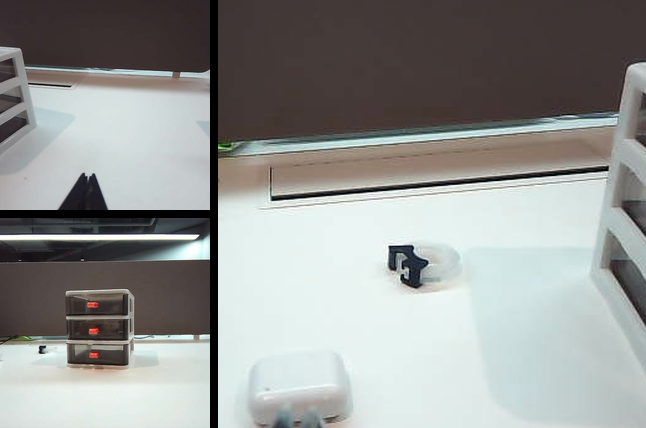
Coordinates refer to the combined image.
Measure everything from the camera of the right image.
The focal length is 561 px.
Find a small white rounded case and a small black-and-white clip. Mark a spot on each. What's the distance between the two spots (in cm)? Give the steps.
Small white rounded case: at (301, 387), depth ≈ 30.8 cm
Small black-and-white clip: at (423, 265), depth ≈ 42.6 cm
Offset in the image plane ≈ 9.7 cm
Depth offset = 42.6 - 30.8 = 11.8 cm
Total distance = √(offset in the image plane² + depth offset²) = √(9.7² + 11.8²) = 15.3 cm
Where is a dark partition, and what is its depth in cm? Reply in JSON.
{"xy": [318, 21], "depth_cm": 61.6}
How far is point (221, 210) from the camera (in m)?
0.56
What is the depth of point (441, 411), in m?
0.32
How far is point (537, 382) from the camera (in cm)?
33.5
